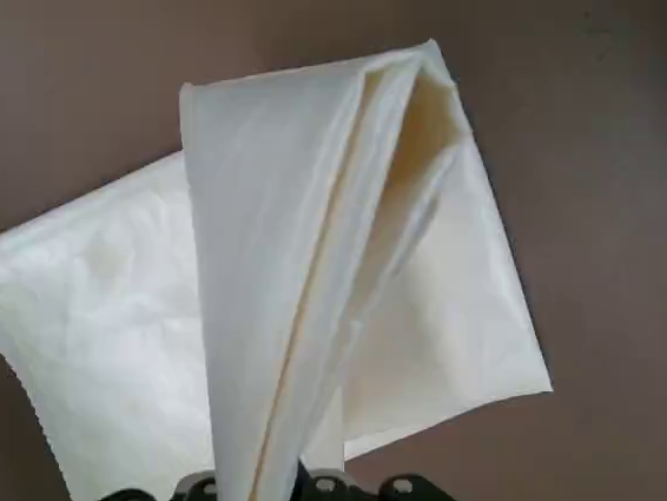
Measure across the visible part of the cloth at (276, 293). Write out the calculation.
Physical span ≈ 36.0 cm
Endpoints: (45, 428), (485, 172)
Span in pixels = √((485 − 45)² + (428 − 172)²) = 509 px
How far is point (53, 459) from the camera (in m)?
0.338
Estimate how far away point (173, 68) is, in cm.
31.0
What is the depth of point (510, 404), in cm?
32.9
